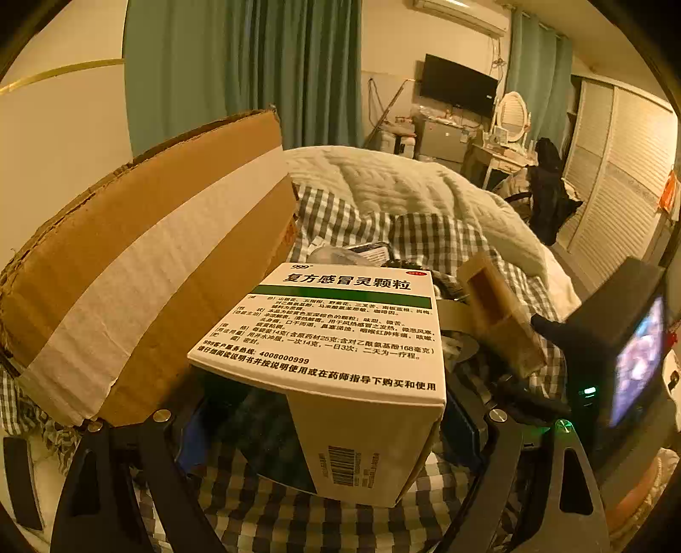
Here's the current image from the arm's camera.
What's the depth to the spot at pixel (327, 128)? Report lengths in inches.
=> around 78.5in
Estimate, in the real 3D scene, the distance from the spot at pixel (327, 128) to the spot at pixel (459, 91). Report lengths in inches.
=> around 49.5in
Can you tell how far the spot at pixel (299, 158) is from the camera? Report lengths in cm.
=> around 44.1cm
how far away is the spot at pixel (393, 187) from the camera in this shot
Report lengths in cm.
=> around 41.1cm
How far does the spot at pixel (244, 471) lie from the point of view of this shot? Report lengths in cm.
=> around 13.3cm
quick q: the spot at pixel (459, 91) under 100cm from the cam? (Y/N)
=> N
